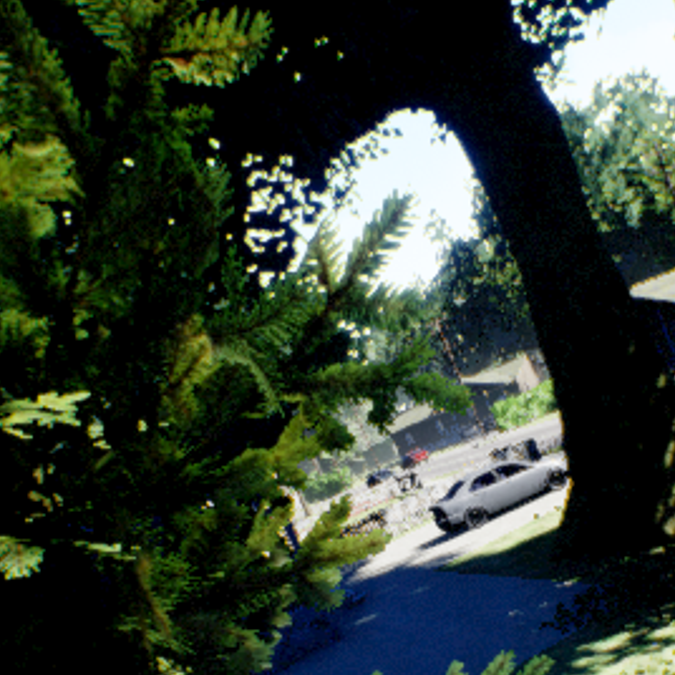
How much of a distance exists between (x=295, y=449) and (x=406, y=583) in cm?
1868

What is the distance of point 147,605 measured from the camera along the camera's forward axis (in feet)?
7.90

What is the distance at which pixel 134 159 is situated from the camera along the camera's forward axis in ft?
7.07

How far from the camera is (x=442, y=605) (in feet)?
53.7

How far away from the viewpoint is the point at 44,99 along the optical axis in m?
2.08

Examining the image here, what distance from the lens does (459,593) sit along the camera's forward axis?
16.8 meters

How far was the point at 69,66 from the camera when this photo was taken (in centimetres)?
480

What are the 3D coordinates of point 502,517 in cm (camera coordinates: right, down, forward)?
(527, 578, 2474)

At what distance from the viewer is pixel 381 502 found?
179 ft

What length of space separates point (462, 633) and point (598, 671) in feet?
15.3

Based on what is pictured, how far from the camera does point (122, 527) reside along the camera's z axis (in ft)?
8.32

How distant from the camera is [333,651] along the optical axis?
54.5ft

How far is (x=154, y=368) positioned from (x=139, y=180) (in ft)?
1.51

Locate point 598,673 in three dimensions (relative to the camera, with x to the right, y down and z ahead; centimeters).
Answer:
(322, 414, 907)

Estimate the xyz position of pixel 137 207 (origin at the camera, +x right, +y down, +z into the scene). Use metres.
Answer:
(-0.49, -0.29, 2.22)
